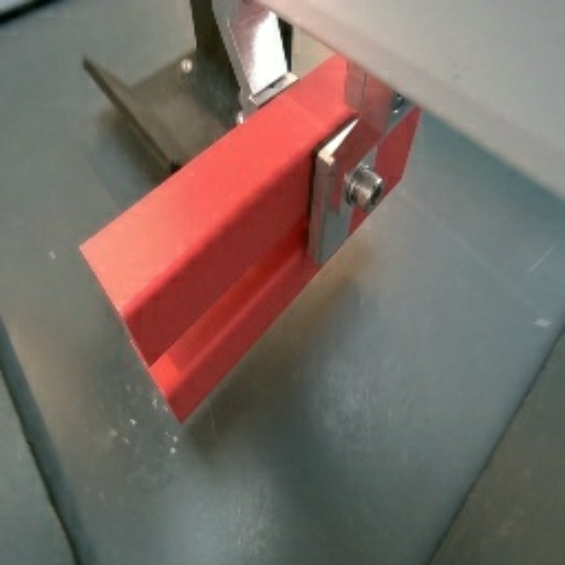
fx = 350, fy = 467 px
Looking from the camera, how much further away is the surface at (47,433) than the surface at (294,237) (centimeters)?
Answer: approx. 4.1 cm
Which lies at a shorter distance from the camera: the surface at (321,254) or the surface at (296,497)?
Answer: the surface at (321,254)
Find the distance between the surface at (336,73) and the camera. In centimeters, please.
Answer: approx. 12.4 cm
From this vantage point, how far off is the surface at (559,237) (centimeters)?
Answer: approx. 23.3 cm
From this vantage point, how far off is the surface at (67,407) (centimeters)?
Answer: approx. 18.4 cm
